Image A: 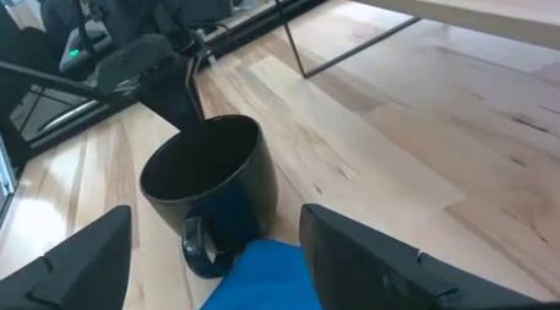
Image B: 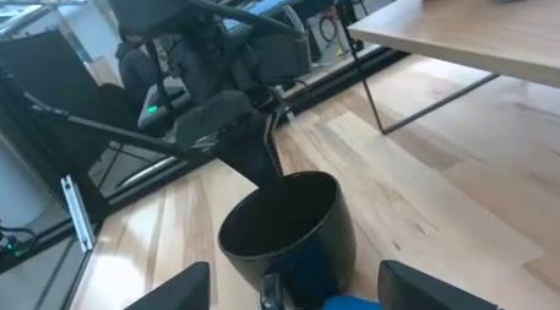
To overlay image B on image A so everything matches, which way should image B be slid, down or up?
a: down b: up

b

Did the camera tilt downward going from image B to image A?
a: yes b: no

a

